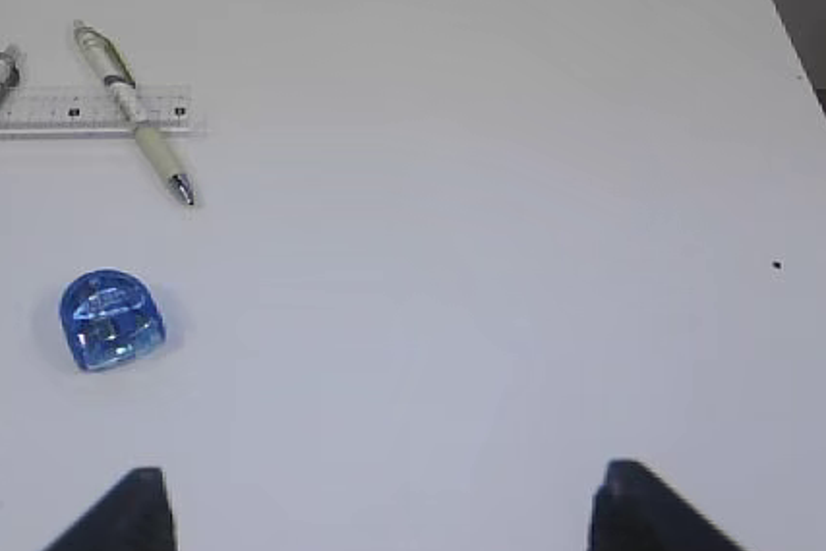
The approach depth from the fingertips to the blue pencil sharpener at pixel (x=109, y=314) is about 24 cm.
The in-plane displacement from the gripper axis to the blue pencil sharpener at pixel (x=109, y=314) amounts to 10 cm left and 9 cm down.
